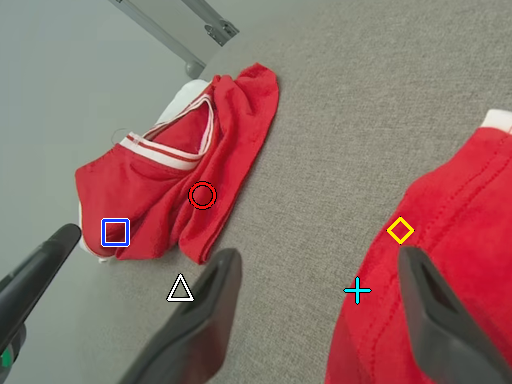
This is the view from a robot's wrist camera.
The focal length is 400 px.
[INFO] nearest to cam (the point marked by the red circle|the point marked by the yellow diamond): point marked by the yellow diamond
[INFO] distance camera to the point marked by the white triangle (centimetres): 31.0
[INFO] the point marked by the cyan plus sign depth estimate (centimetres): 17.7
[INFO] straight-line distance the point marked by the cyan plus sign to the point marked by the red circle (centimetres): 16.0
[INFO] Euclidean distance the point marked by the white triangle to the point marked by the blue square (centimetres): 6.9
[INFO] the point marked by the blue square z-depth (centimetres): 33.0
